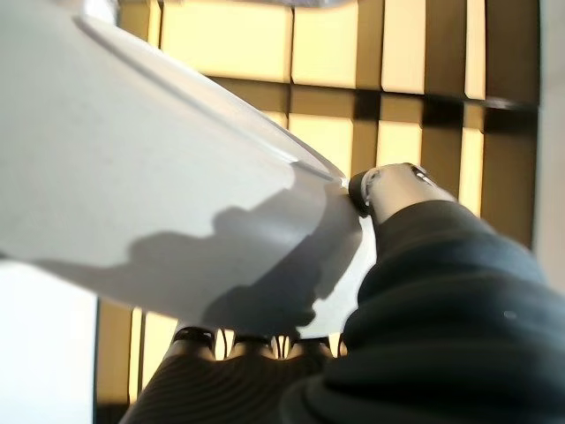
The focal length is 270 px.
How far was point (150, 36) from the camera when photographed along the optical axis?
47.9 centimetres

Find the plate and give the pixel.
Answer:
(159, 176)

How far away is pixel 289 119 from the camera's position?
0.542 metres

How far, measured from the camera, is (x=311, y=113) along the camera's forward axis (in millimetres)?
541
